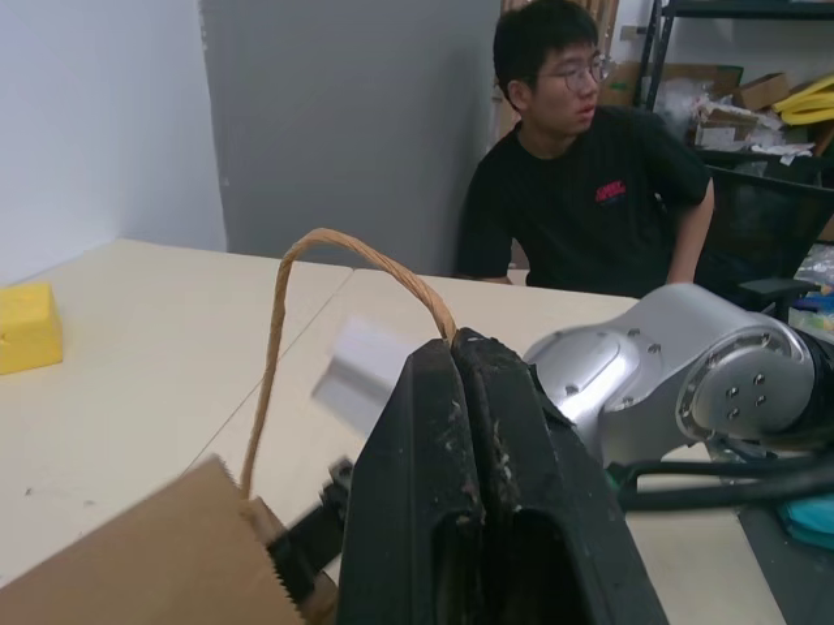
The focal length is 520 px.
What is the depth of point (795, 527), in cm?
32.2
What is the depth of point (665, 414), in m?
0.19
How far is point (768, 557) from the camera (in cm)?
31.8
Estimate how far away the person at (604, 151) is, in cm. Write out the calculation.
Physical size: about 38.9 cm
Opposite edges: (503, 137), (704, 166)
Apparent size = sqrt((704 - 503)^2 + (166 - 137)^2) = 203 px
Depth = focal length * physical size / apparent size = 520 * 38.9 / 203 = 99.6 cm
